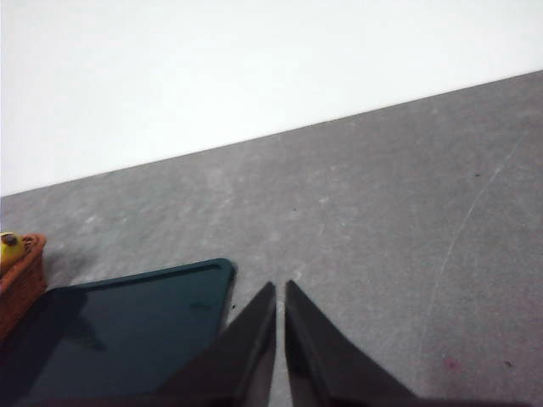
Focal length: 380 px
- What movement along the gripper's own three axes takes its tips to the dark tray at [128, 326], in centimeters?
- Left: 15.9 centimeters, down: 19.8 centimeters and forward: 22.9 centimeters.
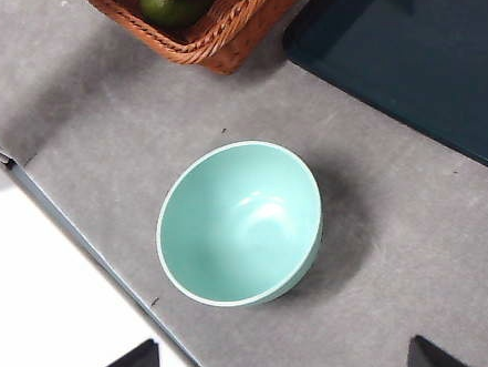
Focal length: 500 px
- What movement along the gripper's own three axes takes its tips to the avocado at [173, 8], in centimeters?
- Left: 10.1 centimeters, up: 9.8 centimeters and forward: 40.1 centimeters.
